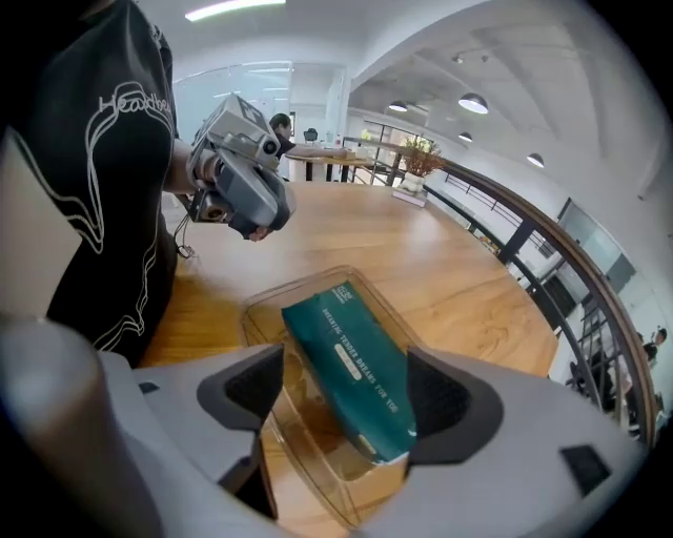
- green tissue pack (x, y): (352, 368)
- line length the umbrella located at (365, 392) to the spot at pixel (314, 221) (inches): not in view
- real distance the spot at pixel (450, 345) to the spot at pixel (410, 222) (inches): 17.4
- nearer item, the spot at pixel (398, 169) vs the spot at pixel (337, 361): spot at pixel (337, 361)
